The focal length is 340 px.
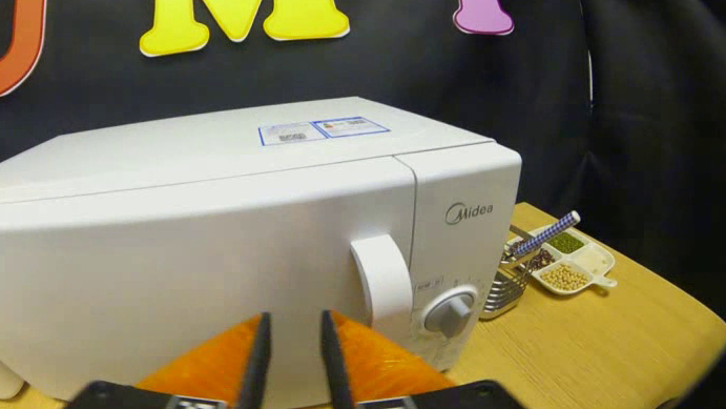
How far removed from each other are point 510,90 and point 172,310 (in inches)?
28.94

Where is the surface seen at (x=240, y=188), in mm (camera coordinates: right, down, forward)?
(-51, -7, 133)

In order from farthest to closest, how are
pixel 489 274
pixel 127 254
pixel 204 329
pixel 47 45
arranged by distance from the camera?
pixel 47 45
pixel 489 274
pixel 204 329
pixel 127 254

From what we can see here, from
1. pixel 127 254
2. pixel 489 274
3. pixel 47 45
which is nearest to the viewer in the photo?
pixel 127 254

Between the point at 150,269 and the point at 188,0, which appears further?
the point at 188,0

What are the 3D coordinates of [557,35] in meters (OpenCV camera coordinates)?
(0.510, -0.444, 0.633)

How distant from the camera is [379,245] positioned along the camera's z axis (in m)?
0.155

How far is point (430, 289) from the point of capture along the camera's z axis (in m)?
0.189

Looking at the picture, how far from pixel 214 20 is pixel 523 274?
1.940ft

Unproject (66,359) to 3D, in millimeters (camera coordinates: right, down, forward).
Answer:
(-179, 124, 129)

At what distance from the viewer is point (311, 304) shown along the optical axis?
16.6 centimetres

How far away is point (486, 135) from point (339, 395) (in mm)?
678

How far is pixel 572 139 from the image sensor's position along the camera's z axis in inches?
30.50

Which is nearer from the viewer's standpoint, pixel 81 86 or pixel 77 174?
pixel 77 174

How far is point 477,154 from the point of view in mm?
169

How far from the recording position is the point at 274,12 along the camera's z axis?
0.440 meters

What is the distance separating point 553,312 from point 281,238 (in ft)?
1.219

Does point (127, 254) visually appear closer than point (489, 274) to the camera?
Yes

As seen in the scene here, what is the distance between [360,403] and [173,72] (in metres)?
0.529

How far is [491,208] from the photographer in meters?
0.175

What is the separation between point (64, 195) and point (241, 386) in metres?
0.129

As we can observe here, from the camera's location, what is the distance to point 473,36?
1.874 ft

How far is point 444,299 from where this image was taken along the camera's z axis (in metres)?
0.198
